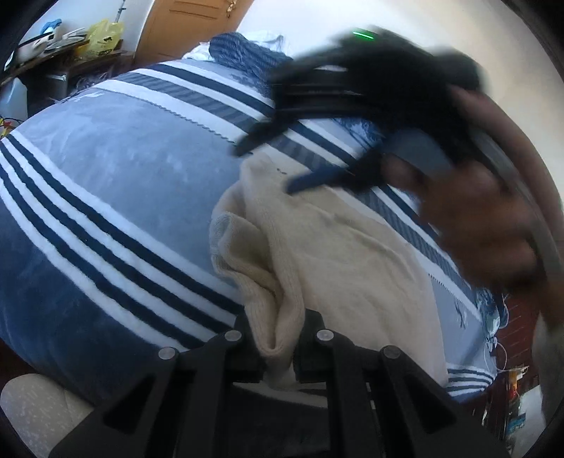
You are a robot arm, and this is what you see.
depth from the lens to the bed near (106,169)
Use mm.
194mm

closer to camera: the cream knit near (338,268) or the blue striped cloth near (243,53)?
the cream knit

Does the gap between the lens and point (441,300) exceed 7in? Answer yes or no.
yes

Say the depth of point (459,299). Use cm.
54.4cm

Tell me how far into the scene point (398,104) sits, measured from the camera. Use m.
0.091m

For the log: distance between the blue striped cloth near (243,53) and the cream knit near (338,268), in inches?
37.5in

